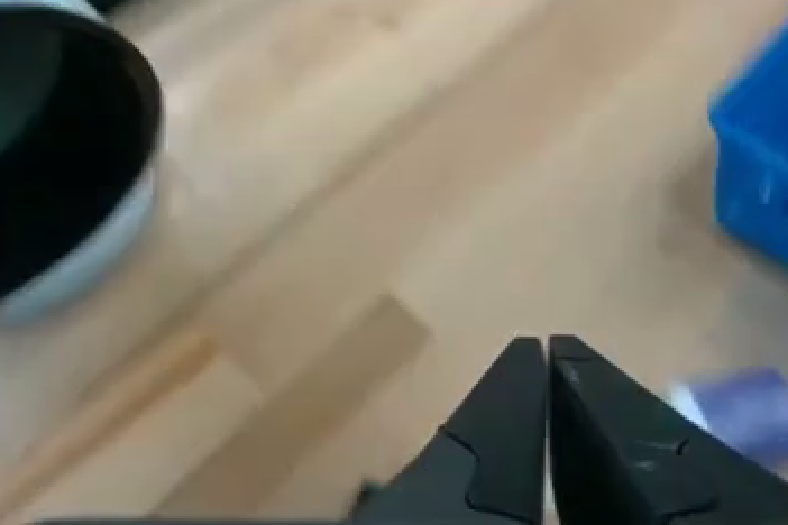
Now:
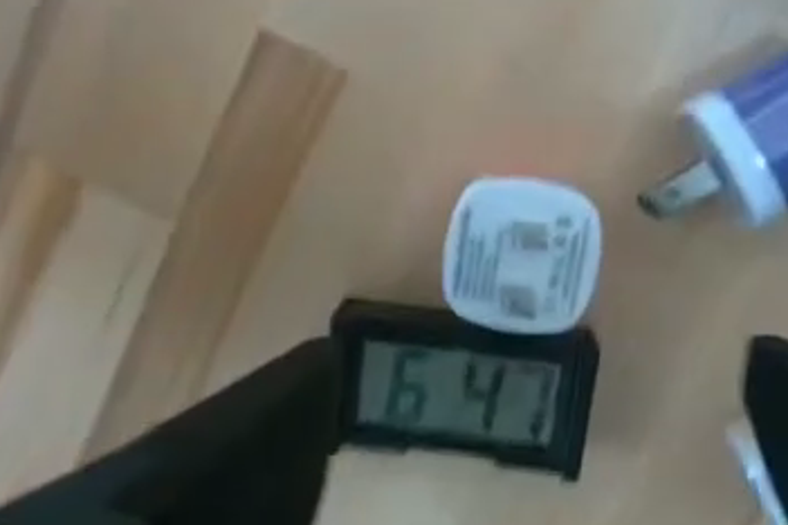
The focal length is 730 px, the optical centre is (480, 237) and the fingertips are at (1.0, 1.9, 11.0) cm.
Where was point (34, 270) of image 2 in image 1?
[142, 405]
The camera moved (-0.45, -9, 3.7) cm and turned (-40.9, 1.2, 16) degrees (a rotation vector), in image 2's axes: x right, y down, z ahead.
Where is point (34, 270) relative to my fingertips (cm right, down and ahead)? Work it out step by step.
Match in image 1: (142, 405)
Lens distortion: small
Corrected for the turn = (142, 405) rotated by (40.9, -1.2, -16) degrees = (90, -40)
Parallax in y = -40 - 270 = -310 px
Pixels from centre = -40 - 237 = -277 px
Depth = (focal length * move down - pixels from centre * move ahead) / parallax = (730 * (-9) - (-277) * 3.7) / (-310) = (-6570 - (-1024.9)) / (-310) = -5545.1 / (-310) = 17.9 cm
Right of the camera ~ -11.1 cm
Down from the camera ~ 0.8 cm
From the fingertips = (right, down, depth) - fingertips = (-11.1, 0.8, 17.9) - (1.0, 1.9, 11.0) = (-12.1, -1.1, 6.9) cm
Would closing now pinch that exact spot? no
